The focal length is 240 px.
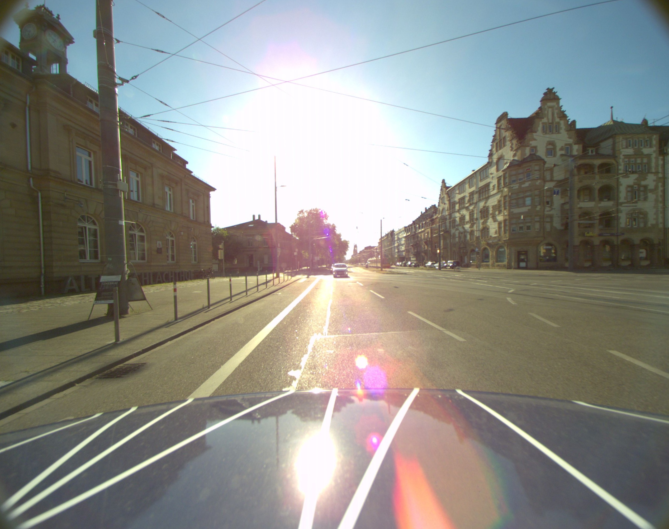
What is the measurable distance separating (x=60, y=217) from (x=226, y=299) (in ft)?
32.1

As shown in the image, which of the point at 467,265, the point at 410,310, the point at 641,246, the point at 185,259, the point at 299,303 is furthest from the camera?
the point at 467,265

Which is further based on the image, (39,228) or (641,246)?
(641,246)

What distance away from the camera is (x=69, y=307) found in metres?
9.44

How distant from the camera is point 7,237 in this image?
1080 centimetres

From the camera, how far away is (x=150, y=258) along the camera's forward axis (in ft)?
59.7

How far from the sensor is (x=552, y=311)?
756cm

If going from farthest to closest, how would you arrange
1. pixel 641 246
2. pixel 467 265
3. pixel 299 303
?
pixel 467 265, pixel 641 246, pixel 299 303

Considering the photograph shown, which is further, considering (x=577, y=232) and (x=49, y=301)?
(x=577, y=232)

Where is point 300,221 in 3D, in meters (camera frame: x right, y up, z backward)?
(-9.37, 11.53, -65.99)

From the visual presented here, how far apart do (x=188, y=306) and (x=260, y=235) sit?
47.5 meters

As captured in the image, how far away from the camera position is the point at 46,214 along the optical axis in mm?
12035

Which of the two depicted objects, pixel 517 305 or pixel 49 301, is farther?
pixel 49 301

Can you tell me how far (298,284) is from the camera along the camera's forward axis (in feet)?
63.9

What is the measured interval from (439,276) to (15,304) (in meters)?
28.6

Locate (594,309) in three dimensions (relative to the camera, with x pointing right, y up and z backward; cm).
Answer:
(847, -146, -779)

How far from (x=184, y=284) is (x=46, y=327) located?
12.8m

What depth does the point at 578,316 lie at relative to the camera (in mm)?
6815

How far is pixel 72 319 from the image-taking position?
731 centimetres

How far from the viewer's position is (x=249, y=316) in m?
8.17

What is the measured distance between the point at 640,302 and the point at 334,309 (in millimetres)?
11314

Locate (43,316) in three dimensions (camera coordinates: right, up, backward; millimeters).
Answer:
(-9392, -1680, -7744)

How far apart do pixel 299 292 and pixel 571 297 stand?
13.0m
